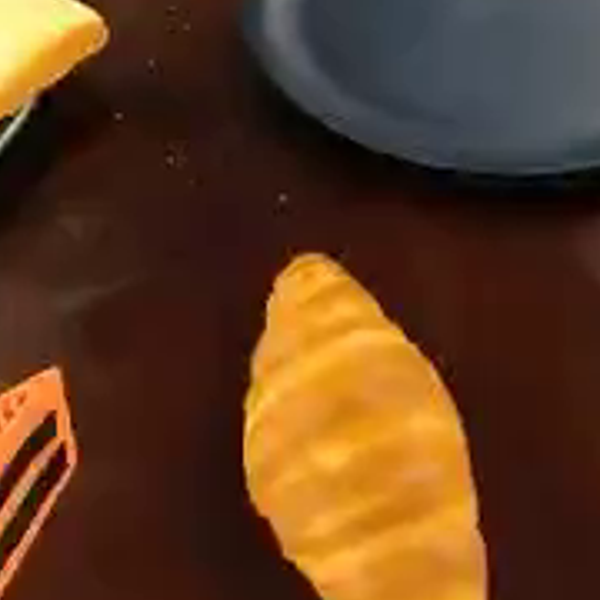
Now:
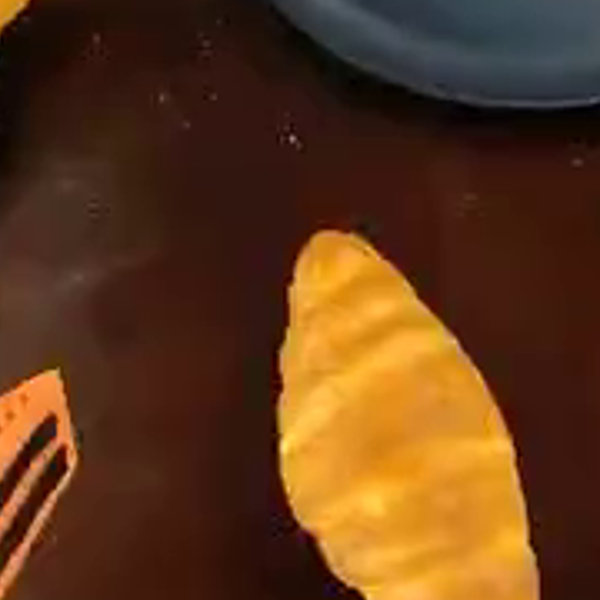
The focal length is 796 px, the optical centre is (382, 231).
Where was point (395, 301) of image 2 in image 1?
[360, 307]
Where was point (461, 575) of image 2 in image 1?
[407, 542]
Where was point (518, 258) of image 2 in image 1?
[478, 303]
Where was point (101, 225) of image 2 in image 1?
[99, 259]
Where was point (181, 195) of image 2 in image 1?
[176, 238]
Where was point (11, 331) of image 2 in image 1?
out of view
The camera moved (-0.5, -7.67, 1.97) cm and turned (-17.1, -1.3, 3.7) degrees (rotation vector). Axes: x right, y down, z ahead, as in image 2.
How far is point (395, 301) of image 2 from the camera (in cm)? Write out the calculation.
Same point in image 1: (360, 307)
Lens distortion: small
With the camera's turn undone = (360, 307) rotated by (17.1, 1.3, -3.7) degrees = (375, 68)
Parallax in y = 68 - 301 = -233 px
Pixels from centre = 68 - 231 = -163 px
Depth = (focal length * move down - pixels from centre * move ahead) / parallax = (796 * (-7.67) - (-163) * 1.97) / (-233) = (-6105.32 - (-321.11)) / (-233) = -5784.21 / (-233) = 24.8 cm
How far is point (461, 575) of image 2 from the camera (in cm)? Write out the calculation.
Same point in image 1: (407, 542)
Lens distortion: small
With the camera's turn undone = (407, 542) rotated by (17.1, 1.3, -3.7) degrees = (434, 288)
Parallax in y = 288 - 575 = -287 px
Pixels from centre = 288 - 231 = 57 px
Depth = (focal length * move down - pixels from centre * move ahead) / parallax = (796 * (-7.67) - 57 * 1.97) / (-287) = (-6105.32 - 112.29) / (-287) = -6217.61 / (-287) = 21.7 cm
